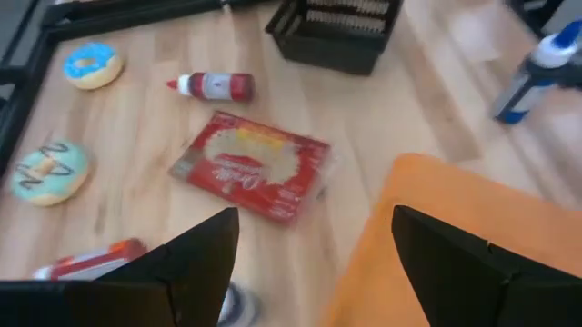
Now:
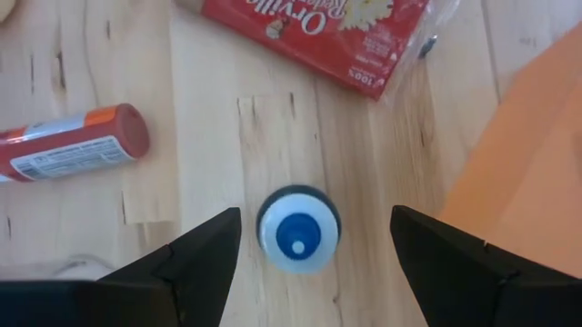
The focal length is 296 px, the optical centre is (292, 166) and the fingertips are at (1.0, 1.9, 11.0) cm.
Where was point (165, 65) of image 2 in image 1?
[163, 213]
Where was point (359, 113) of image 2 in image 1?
[281, 235]
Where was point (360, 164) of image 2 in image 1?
[283, 268]
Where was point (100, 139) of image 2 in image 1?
[115, 260]
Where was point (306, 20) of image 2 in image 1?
[246, 181]
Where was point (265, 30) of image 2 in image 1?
[222, 189]
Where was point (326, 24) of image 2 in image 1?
[258, 183]
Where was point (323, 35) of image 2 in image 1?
[255, 190]
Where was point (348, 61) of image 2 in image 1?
[270, 204]
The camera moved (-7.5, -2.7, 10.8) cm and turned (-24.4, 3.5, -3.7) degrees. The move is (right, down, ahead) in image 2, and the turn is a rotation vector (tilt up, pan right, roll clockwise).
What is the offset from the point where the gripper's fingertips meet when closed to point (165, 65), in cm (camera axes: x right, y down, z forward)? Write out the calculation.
Match in image 1: (163, 213)
Lens distortion: small
Without the rotation = (163, 213) rotated by (24.4, -3.5, 3.7) degrees = (138, 74)
Disparity in x = 138 - 165 = -27 px
Pixels from centre = 138 - 292 = -154 px
Depth = (focal length * move right - pixels from centre * move ahead) / disparity = (296 * (-7.5) - (-154) * 10.8) / (-27) = (-2220 - (-1663.2)) / (-27) = -556.8 / (-27) = 20.6 cm
Right of the camera = (x - centre x) * depth / focal length = (165 - 292) * 20.6 / 296 = -8.8 cm
Down from the camera = (y - centre y) * depth / focal length = (65 - 166) * 20.6 / 296 = -7.0 cm
From the fingertips = (right, down, depth) - fingertips = (-8.8, -7.0, 20.6) - (1.0, 1.9, 11.0) = (-9.8, -8.9, 9.6) cm
Between the fingers? no
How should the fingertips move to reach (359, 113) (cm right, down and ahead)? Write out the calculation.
Match in image 1: (281, 235)
Lens distortion: small
Without the rotation = (281, 235) rotated by (24.4, -3.5, 3.7) degrees = (262, 106)
Disparity in x = 262 - 359 = -97 px
Pixels from centre = 262 - 292 = -30 px
Depth = (focal length * move right - pixels from centre * move ahead) / disparity = (296 * (-7.5) - (-30) * 10.8) / (-97) = (-2220 - (-324)) / (-97) = -1896 / (-97) = 19.5 cm
Right of the camera = (x - centre x) * depth / focal length = (359 - 292) * 19.5 / 296 = 4.4 cm
Down from the camera = (y - centre y) * depth / focal length = (113 - 166) * 19.5 / 296 = -3.5 cm
From the fingertips = (right, down, depth) - fingertips = (4.4, -3.5, 19.5) - (1.0, 1.9, 11.0) = (3.4, -5.4, 8.5) cm
Between the fingers? no
